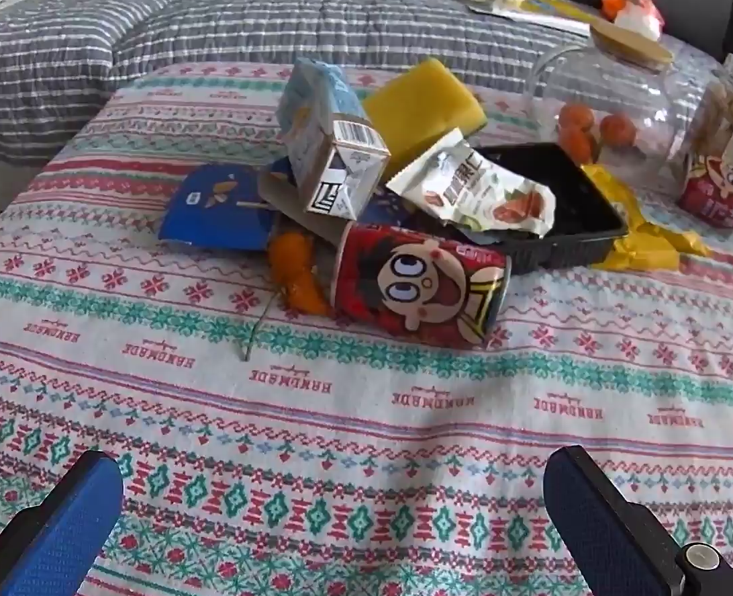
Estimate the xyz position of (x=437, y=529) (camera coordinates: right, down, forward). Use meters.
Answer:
(0.031, 0.096, 0.167)

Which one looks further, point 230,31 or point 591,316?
point 230,31

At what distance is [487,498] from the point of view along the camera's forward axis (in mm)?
177

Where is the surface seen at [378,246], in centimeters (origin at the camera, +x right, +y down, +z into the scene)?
(0.6, -2.6, 22.1)

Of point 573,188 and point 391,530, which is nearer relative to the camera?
point 391,530

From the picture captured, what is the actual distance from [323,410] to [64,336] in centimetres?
15.1

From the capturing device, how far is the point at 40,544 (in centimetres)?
5.8

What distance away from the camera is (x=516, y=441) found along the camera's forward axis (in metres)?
0.196

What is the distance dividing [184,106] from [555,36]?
46.6 centimetres

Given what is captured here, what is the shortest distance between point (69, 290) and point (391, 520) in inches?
8.73

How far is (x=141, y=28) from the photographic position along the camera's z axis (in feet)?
1.547

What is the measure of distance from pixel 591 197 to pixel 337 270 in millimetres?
195

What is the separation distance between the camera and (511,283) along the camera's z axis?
0.878 ft

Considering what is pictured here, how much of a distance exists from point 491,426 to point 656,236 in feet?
0.733

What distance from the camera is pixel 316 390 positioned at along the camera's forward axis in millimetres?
208

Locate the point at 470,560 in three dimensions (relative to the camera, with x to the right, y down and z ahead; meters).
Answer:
(0.044, 0.108, 0.158)

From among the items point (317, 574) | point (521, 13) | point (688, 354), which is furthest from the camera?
point (521, 13)

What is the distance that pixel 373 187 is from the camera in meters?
0.250

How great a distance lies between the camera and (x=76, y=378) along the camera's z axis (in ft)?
0.630

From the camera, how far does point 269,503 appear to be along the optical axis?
168 millimetres

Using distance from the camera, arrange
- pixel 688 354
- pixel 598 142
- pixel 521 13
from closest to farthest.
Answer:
pixel 688 354 < pixel 598 142 < pixel 521 13

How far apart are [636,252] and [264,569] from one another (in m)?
0.308

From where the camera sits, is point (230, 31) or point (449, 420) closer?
point (449, 420)
